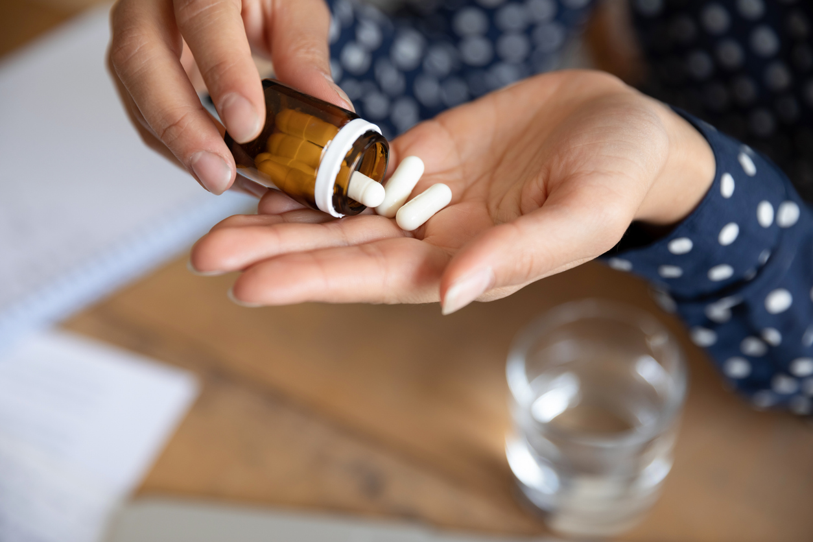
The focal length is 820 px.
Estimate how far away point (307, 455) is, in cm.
33.6
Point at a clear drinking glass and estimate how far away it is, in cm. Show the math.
Pixel: (594, 414)
Edge pixels: (585, 535), (601, 301)
Apparent size = √((601 − 585)² + (535 − 301)²) = 235 px
Actual size ≈ 9.1 cm
Distance = focal length × actual size / apparent size = 820 × 9.1 / 235 = 31.8 cm
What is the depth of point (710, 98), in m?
0.424
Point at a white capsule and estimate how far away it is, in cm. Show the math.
Pixel: (400, 185)
Edge pixels: (383, 215), (417, 157)
Apparent size = √((417 − 383)² + (215 − 157)²) = 67 px
Actual size ≈ 2.3 cm
Distance = focal length × actual size / apparent size = 820 × 2.3 / 67 = 28.1 cm
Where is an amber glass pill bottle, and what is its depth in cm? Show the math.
Pixel: (311, 150)
Edge pixels: (227, 132), (383, 175)
Apparent size = √((383 − 227)² + (175 − 132)²) = 162 px
Actual size ≈ 4.9 cm
Distance = focal length × actual size / apparent size = 820 × 4.9 / 162 = 24.8 cm
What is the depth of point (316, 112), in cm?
25.0
